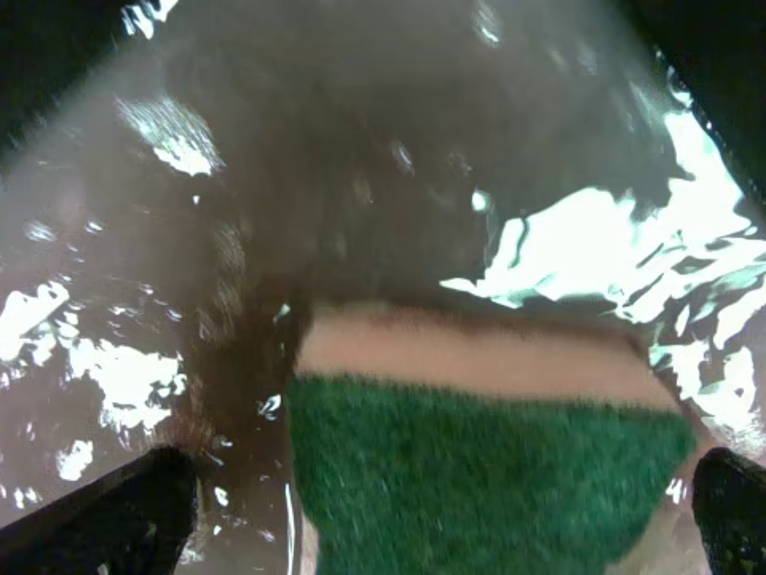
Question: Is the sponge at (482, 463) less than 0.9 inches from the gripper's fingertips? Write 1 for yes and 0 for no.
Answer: 1

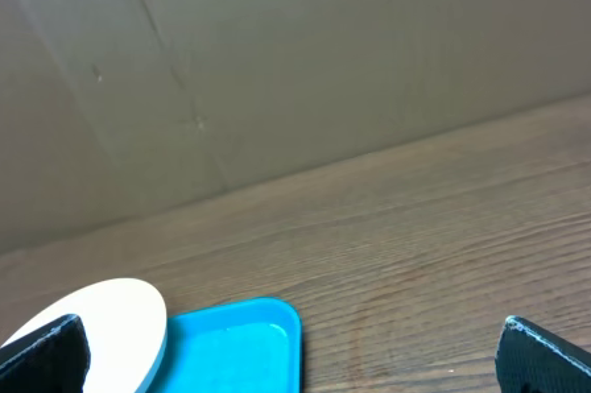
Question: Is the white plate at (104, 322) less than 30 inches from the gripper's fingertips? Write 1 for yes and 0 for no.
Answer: 1

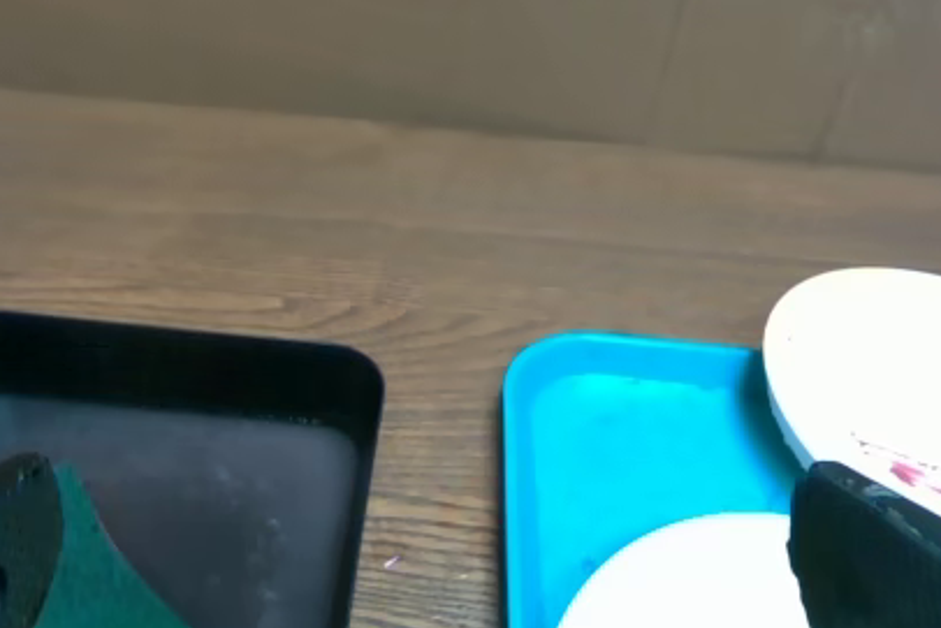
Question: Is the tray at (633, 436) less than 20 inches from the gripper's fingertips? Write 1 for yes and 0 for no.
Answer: 1

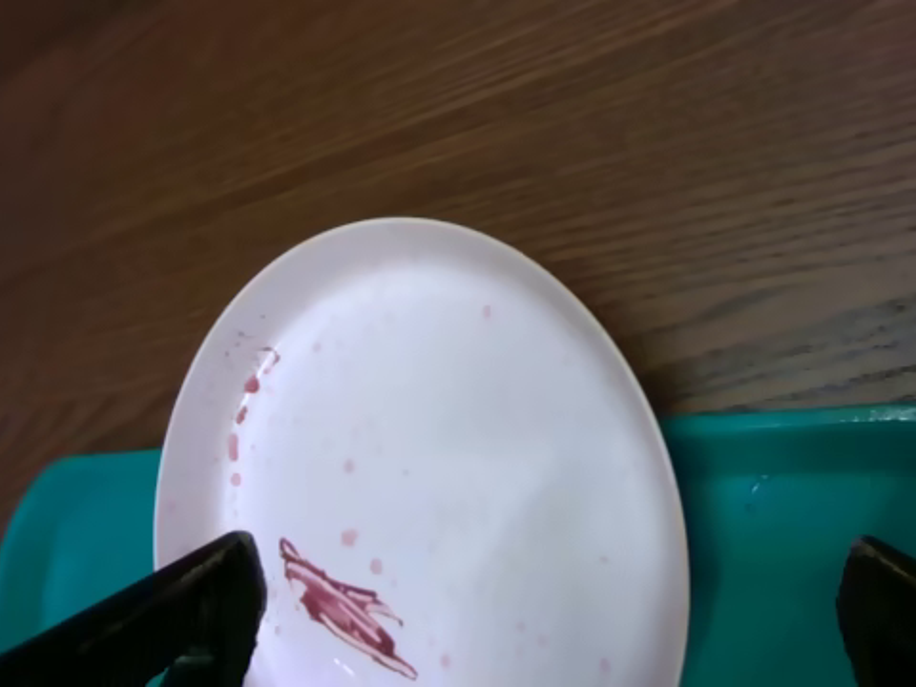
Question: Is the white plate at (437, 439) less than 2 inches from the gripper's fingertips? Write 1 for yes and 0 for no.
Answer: 0

